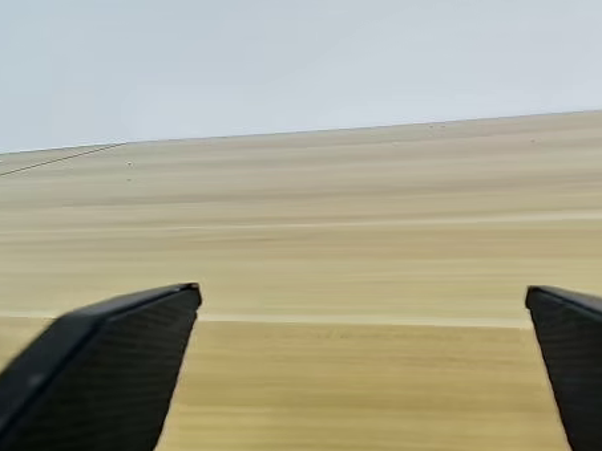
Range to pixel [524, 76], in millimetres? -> 490 mm
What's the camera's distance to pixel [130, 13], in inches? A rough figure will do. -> 24 in
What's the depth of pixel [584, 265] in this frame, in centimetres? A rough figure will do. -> 19 cm
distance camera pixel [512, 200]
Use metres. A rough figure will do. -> 0.27 m
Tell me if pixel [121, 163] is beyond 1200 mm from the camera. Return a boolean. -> false
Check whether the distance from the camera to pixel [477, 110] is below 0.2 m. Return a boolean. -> false
